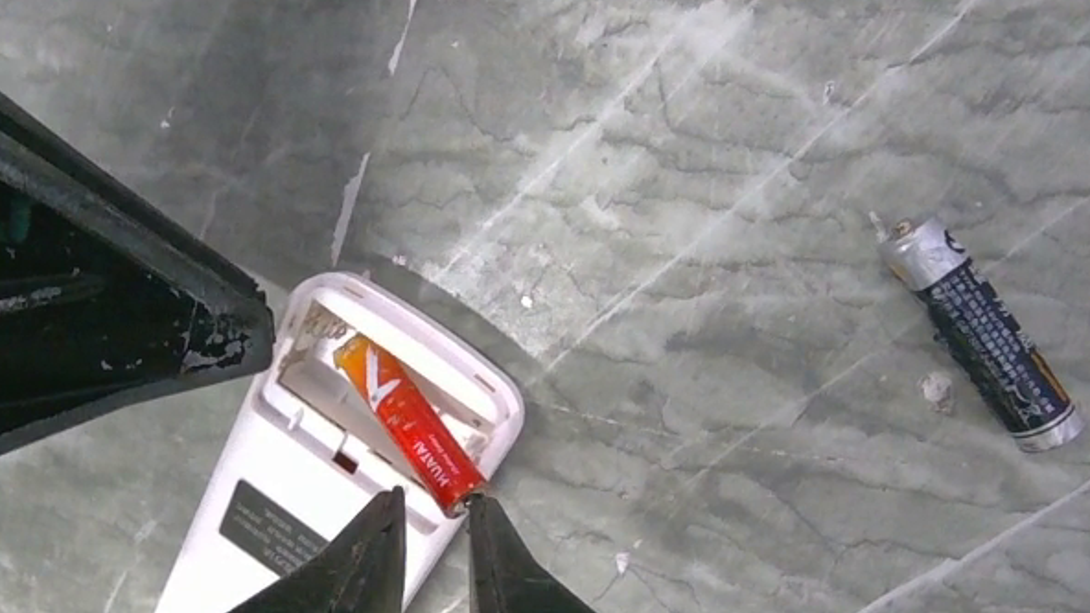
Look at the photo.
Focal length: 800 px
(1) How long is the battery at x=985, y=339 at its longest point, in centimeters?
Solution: 4.3
